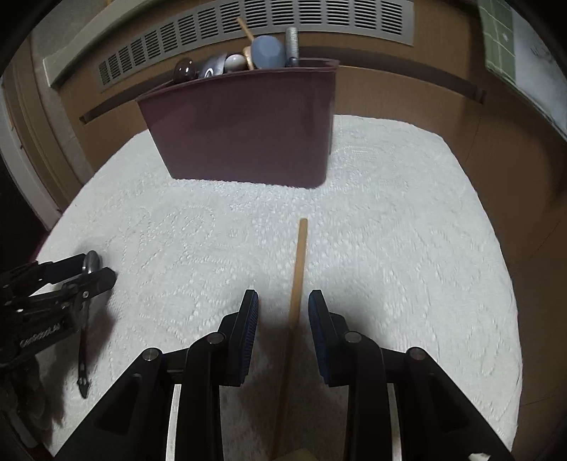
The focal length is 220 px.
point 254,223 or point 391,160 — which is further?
point 391,160

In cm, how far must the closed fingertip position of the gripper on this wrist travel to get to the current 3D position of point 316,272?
2.8

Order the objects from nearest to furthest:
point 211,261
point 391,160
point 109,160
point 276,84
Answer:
point 276,84
point 211,261
point 391,160
point 109,160

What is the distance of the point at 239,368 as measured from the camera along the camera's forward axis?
0.067 m

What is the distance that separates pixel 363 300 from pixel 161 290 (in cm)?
13.7

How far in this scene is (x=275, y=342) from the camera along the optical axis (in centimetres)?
11.3

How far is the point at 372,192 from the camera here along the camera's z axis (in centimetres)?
17.9

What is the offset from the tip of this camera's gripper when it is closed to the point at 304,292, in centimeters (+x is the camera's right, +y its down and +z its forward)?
(1.2, -0.5, 0.1)

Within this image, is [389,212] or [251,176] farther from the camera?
[251,176]

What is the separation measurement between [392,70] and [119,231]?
40.9cm

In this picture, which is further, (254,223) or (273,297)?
(254,223)

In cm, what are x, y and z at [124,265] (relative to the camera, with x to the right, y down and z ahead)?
(-13.7, 2.1, 15.2)

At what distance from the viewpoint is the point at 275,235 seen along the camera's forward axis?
0.159m

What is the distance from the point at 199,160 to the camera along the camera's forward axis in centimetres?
19.1

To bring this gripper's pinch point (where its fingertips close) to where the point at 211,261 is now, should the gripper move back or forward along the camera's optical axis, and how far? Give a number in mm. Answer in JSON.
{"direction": "forward", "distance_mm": 20}

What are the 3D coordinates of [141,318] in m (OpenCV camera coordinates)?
(-0.099, 0.055, 0.123)

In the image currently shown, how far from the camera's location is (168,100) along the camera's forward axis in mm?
139

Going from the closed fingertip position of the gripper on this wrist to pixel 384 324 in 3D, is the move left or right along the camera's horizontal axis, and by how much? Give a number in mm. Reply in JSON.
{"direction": "right", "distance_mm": 59}

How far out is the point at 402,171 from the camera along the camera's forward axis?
7.74 inches

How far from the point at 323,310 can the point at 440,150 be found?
0.282 m

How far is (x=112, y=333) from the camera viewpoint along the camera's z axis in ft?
0.376

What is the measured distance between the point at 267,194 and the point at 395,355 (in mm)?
157

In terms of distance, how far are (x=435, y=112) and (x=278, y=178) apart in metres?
0.292

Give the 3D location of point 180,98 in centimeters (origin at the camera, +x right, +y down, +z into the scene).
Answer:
(-8.4, -11.6, 13.7)

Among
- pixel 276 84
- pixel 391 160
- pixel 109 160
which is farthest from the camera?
pixel 109 160

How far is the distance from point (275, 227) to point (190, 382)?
0.125 m

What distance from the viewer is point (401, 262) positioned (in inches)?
5.33
